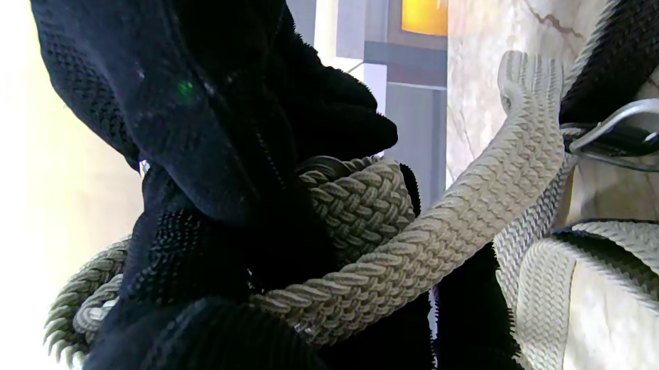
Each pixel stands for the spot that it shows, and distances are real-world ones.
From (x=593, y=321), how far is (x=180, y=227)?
0.764ft

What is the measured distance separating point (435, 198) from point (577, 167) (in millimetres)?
242

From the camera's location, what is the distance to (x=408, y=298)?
8.1 cm

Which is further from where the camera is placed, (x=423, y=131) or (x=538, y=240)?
(x=423, y=131)

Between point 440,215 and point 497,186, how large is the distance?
0.017 meters

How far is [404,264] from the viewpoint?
79mm

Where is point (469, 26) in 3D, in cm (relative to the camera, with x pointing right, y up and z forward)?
(16.2, 18.3, 39.8)

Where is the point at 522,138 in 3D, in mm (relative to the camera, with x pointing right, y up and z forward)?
(51, 12, 92)

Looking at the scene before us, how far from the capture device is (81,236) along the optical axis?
386 mm

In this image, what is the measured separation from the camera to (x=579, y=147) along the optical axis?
0.161 metres

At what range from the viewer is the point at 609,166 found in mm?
192

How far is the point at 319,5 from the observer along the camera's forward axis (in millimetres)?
447

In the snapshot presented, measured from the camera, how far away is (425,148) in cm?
46.0

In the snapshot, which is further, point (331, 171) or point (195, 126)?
point (331, 171)

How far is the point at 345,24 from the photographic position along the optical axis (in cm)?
45.1

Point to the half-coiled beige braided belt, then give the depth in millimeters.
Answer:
[386,259], 78 millimeters

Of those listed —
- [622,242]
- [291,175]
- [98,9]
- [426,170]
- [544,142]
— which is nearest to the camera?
[98,9]
